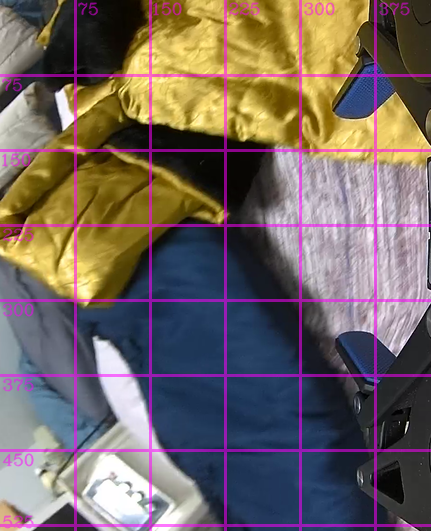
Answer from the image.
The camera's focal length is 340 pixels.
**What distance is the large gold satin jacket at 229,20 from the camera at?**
approx. 8.8 in

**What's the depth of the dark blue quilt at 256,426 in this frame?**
approx. 13.0 in

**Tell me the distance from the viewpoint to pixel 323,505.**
approx. 11.3 in

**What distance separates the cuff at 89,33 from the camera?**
approx. 9.9 in

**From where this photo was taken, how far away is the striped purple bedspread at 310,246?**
approx. 12.1 in

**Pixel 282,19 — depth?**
approx. 8.3 in

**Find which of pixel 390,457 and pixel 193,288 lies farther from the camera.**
pixel 193,288

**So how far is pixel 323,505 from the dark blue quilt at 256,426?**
approx. 4.9 in

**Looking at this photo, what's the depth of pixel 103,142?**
approx. 10.7 in

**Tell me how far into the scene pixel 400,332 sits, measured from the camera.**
approx. 11.1 in

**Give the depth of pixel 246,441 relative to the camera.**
approx. 13.6 in

